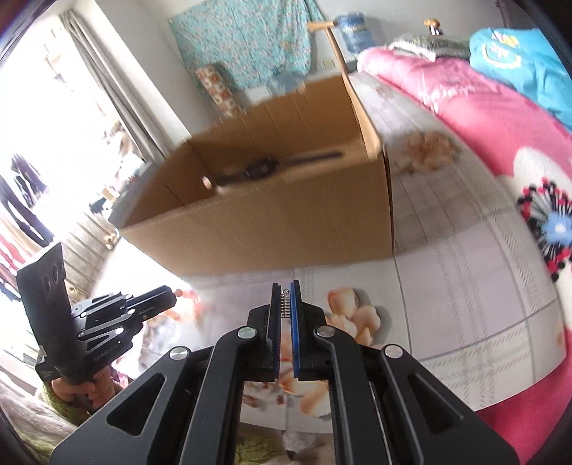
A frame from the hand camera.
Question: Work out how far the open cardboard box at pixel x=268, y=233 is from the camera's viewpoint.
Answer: 169 millimeters from the camera.

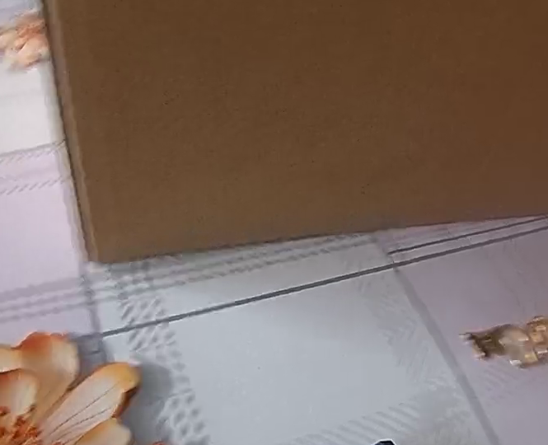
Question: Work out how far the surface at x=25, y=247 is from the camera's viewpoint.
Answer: 151 millimeters from the camera.

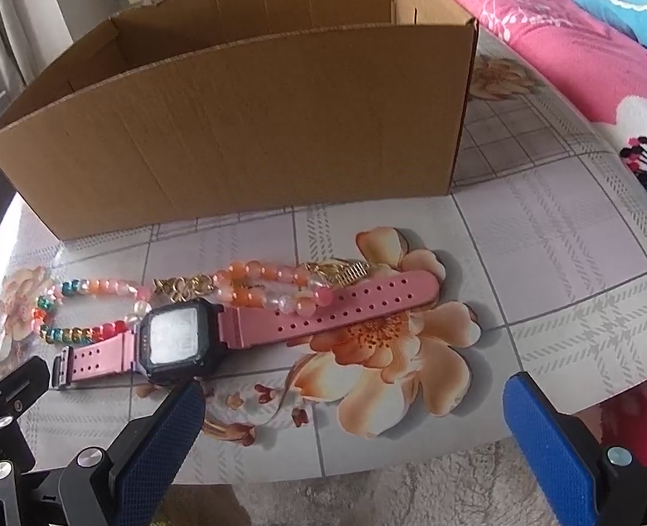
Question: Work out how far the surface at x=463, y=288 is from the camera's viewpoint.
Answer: 160 millimeters from the camera.

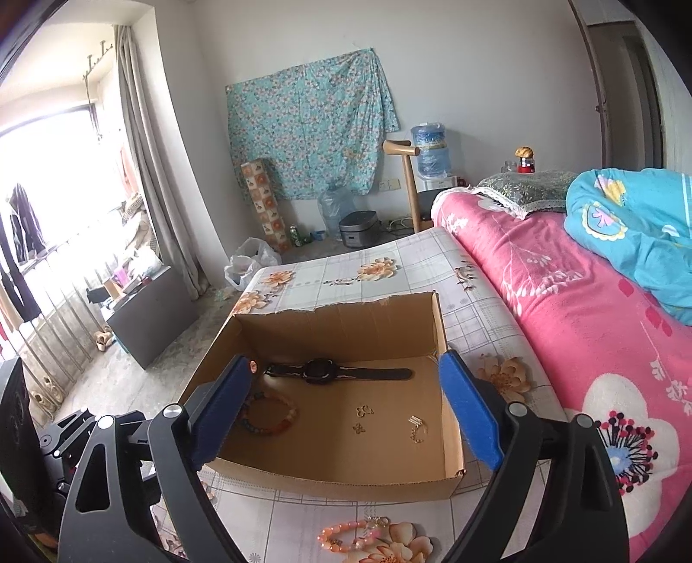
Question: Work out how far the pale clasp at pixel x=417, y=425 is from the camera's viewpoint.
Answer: 279 millimeters from the camera.

